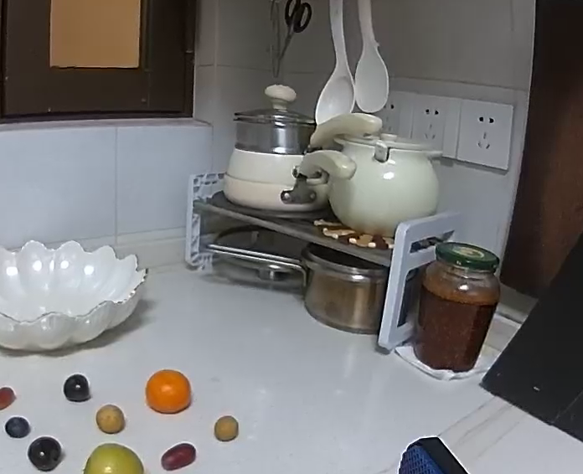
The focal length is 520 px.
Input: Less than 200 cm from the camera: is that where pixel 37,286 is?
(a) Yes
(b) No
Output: (a)
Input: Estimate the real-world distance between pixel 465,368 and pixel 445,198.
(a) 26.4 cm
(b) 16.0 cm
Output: (a)
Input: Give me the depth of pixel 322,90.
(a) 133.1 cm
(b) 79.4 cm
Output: (b)
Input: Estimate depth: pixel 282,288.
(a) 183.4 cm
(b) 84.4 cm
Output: (b)
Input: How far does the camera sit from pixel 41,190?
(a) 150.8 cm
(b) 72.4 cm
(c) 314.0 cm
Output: (b)
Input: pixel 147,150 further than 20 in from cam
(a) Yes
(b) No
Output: (a)
